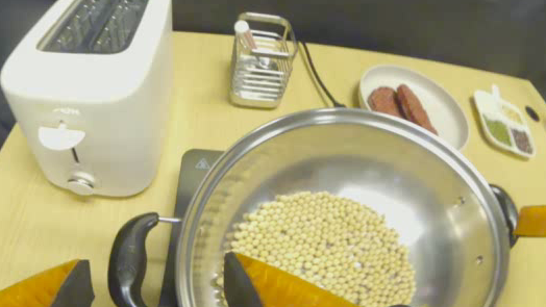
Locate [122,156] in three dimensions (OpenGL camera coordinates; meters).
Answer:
(-0.130, -0.005, -0.270)

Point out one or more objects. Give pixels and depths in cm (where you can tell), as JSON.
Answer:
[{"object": "wire rack", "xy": [262, 59]}, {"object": "steel pot", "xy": [390, 179], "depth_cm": 33.6}, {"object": "white toaster", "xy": [93, 85], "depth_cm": 20.7}]

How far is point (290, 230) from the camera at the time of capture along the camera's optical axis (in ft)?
0.97

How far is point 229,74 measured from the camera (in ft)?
1.67

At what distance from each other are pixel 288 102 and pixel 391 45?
0.35 m

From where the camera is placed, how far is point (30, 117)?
20.6cm

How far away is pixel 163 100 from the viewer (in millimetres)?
330

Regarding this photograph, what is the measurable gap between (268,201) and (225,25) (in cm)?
41.6

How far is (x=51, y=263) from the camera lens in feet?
0.88

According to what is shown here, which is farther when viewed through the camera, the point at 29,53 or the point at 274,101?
the point at 274,101

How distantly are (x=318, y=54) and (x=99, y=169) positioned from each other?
469 millimetres

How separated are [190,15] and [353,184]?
17.00 inches

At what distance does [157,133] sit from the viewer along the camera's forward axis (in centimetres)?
31.6

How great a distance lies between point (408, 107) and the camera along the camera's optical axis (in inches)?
20.58

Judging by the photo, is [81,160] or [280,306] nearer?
[280,306]

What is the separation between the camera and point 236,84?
0.45m

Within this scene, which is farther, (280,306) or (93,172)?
(93,172)

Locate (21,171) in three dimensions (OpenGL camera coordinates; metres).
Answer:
(-0.295, -0.036, -0.317)
